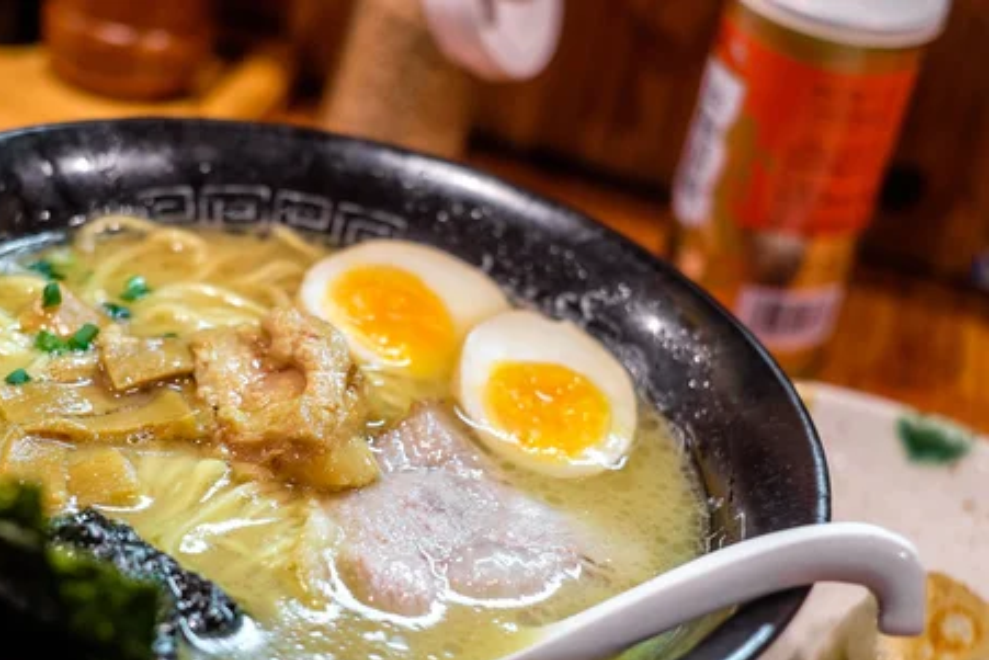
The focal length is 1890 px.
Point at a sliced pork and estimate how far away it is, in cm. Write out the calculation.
Pixel: (448, 527)
Endpoints: (327, 503), (584, 562)
Apparent size = √((584 - 327)² + (562 - 503)²) = 264 px
Physical size ≈ 5.2 cm
Distance from the camera = focal length × physical size / apparent size = 1890 × 5.2 / 264 = 37.2 cm
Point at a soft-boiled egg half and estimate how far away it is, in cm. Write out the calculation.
Pixel: (400, 303)
Endpoints: (301, 288), (505, 310)
Apparent size = √((505 - 301)² + (310 - 288)²) = 205 px
Physical size ≈ 4.7 cm
Distance from the camera = focal length × physical size / apparent size = 1890 × 4.7 / 205 = 43.3 cm
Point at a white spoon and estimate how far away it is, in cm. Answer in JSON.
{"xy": [733, 586], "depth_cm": 32.7}
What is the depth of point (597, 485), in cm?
40.3
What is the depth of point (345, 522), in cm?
37.4
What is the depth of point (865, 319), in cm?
57.6
